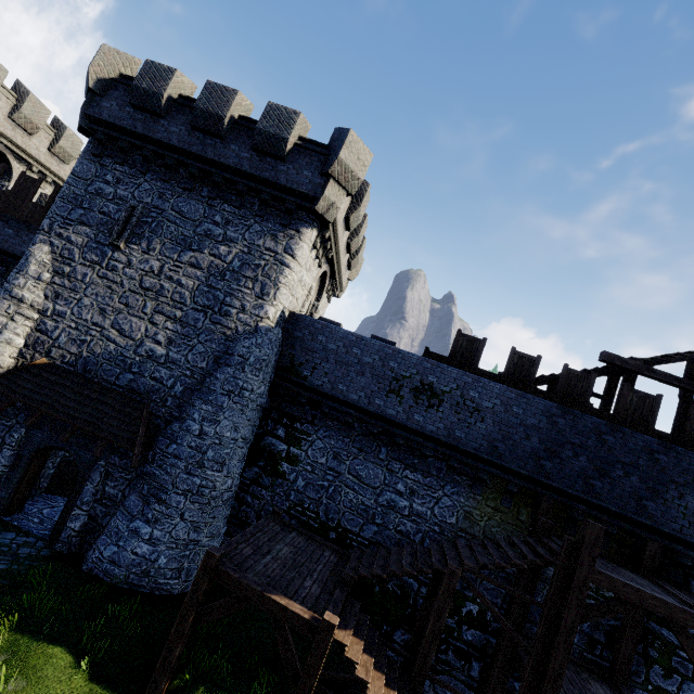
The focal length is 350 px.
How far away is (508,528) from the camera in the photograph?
11.6m

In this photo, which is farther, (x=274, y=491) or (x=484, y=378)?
(x=274, y=491)

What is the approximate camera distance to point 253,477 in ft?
44.4

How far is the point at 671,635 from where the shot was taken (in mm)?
10305

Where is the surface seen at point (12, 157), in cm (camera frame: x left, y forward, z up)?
(1949, 2022, 1103)

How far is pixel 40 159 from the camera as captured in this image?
69.7 feet

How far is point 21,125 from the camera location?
19453mm

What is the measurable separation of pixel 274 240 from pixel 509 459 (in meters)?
11.3

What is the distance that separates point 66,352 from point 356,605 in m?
12.7

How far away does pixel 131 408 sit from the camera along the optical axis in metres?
11.8

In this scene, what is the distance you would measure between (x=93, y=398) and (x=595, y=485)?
54.9ft

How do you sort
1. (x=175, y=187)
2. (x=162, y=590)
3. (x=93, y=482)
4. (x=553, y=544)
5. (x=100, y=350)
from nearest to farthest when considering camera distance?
(x=553, y=544) → (x=162, y=590) → (x=93, y=482) → (x=100, y=350) → (x=175, y=187)

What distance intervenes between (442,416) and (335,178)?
31.0ft

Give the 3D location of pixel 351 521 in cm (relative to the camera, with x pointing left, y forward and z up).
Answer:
(-18, 1256, -630)

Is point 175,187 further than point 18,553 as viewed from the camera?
Yes

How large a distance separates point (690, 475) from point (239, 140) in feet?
61.9

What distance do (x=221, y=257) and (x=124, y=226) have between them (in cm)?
398

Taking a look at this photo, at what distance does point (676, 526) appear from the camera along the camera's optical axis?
10.4 m

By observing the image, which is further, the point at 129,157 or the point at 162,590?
the point at 129,157

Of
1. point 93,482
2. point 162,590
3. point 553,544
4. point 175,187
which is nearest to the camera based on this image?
point 553,544

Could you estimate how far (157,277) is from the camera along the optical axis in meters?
12.9

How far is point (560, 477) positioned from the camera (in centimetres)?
1124

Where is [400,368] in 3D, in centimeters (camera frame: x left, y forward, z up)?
(-200, 1291, -79)
